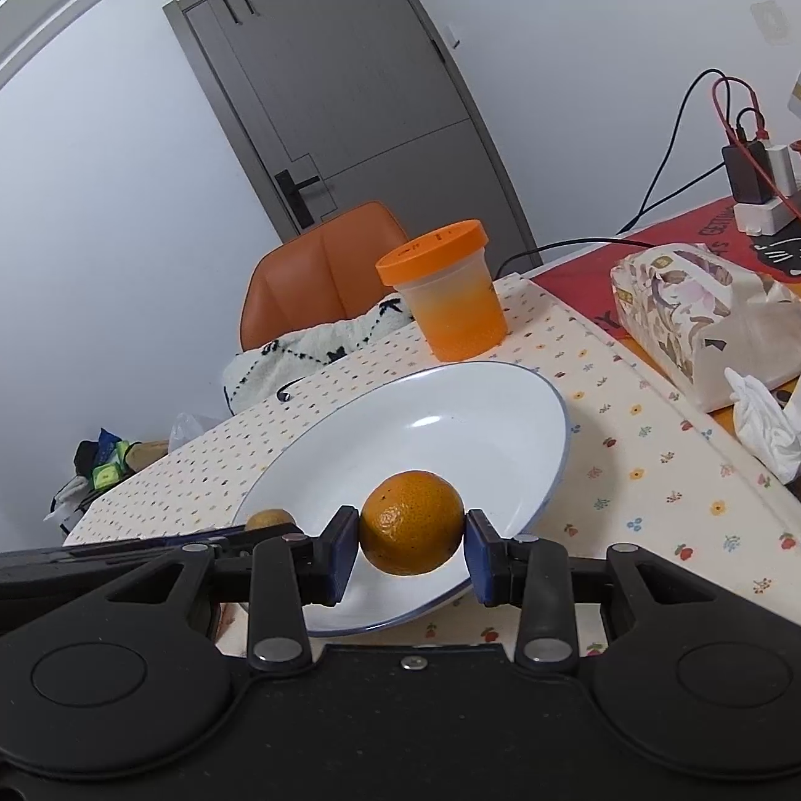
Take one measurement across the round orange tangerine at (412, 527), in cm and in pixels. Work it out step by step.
Actual span ≈ 3.1 cm
Edges: (412, 471), (412, 575)
Span in pixels = 575 − 471 = 104 px
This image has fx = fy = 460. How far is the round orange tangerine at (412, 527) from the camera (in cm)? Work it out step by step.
Depth = focal length × actual span ÷ span in pixels = 460 × 3.1 ÷ 104 = 13.7 cm
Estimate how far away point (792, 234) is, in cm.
33.8
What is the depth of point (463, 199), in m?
1.664
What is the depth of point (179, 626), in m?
0.057
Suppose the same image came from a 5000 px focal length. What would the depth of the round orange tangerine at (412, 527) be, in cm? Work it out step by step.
Depth = focal length × actual span ÷ span in pixels = 5000 × 3.1 ÷ 104 = 149.0 cm
